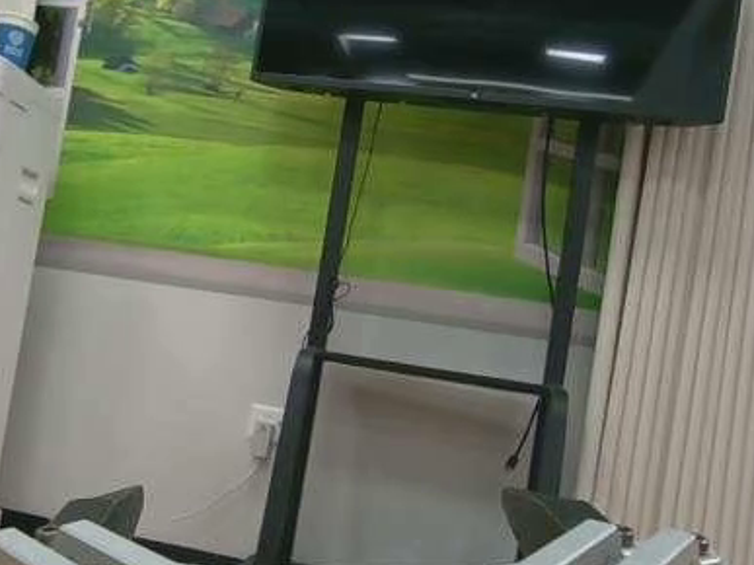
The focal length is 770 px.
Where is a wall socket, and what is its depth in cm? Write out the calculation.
Pixel: (263, 417)
Opposite edges: (257, 460), (268, 405)
Apparent span = sqrt((268 - 257)^2 + (460 - 405)^2) = 56 px
True span: about 13.5 cm
Distance = focal length * true span / apparent span = 770 * 13.5 / 56 = 185.6 cm
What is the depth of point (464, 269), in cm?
178.8
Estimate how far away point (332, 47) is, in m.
1.617
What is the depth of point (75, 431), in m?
1.922
